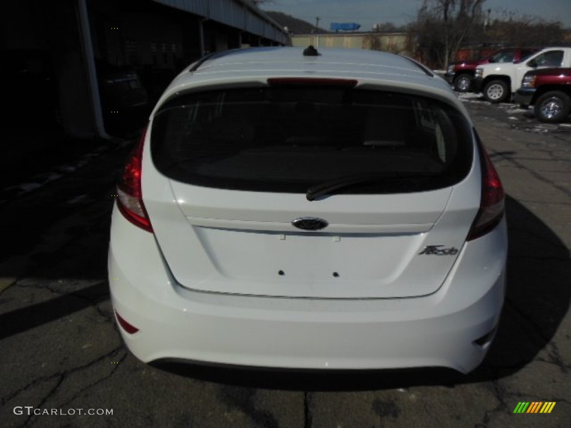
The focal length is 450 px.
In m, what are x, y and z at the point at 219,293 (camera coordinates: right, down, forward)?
(-0.27, 0.32, 1.84)

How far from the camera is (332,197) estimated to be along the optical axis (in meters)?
1.79

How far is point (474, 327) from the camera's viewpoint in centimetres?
184

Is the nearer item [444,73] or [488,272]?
[488,272]

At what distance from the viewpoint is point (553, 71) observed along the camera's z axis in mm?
11805

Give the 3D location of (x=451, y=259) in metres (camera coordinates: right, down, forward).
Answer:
(0.68, 0.19, 1.84)

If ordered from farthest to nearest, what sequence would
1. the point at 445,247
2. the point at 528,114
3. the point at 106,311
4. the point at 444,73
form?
the point at 444,73
the point at 528,114
the point at 106,311
the point at 445,247

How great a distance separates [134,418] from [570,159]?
848cm

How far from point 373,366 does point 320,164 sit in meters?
0.85

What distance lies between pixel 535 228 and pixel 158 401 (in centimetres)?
400

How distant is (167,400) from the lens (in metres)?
2.20

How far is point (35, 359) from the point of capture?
8.17ft

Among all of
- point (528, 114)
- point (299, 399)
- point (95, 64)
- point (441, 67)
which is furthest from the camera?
point (441, 67)

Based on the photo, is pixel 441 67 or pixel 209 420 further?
pixel 441 67

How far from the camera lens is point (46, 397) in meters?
2.22

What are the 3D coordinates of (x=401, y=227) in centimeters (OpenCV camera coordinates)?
(46, 5, 179)

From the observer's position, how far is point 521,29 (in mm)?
37406

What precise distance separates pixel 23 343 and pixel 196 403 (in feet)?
3.90

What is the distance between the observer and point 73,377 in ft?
7.74

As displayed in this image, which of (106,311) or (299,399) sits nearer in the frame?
(299,399)

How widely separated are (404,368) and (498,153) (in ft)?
25.3

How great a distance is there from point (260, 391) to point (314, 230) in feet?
3.25

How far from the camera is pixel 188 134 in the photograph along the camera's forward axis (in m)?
2.04
